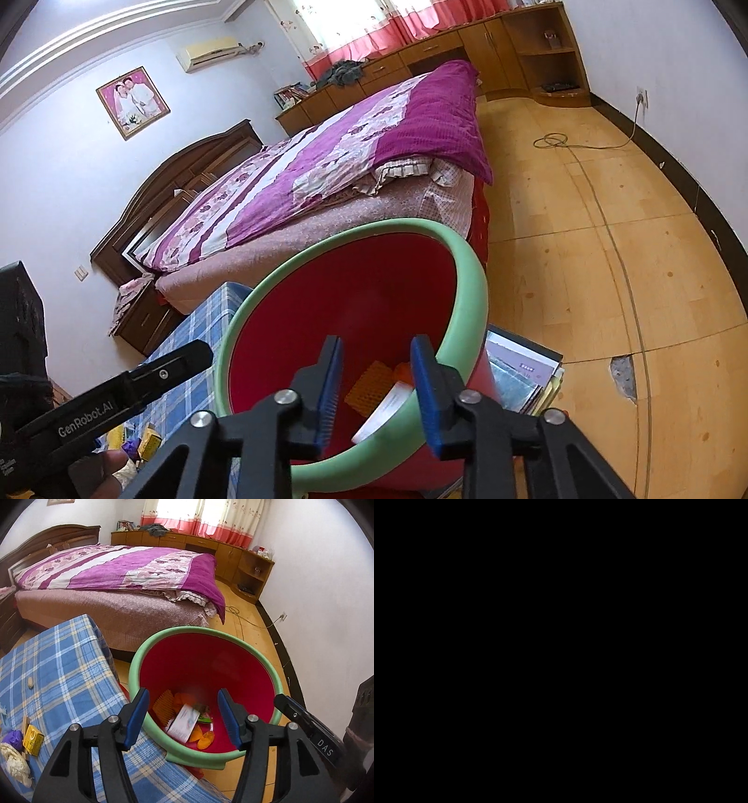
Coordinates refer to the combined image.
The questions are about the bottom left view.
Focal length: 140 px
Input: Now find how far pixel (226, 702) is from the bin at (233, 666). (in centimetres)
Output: approximately 23.0 centimetres
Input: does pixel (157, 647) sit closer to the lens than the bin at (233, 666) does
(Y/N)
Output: Y
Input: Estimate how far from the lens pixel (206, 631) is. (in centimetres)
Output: approximately 29.1 centimetres
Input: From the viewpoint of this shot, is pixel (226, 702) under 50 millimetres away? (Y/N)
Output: N
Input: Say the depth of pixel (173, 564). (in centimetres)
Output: approximately 88.4 centimetres
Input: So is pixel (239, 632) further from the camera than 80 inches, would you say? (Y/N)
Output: N
